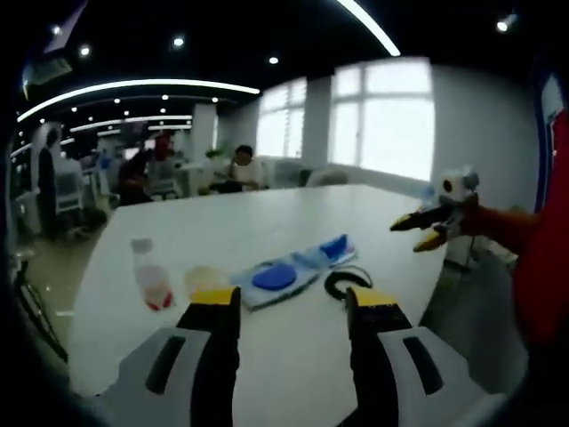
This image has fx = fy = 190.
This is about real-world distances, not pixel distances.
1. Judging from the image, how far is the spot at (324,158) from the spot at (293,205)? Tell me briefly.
approx 2.30 meters
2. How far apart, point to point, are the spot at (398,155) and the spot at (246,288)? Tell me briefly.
Approximately 2.52 meters.
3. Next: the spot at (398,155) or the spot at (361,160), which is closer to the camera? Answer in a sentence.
That's the spot at (398,155).
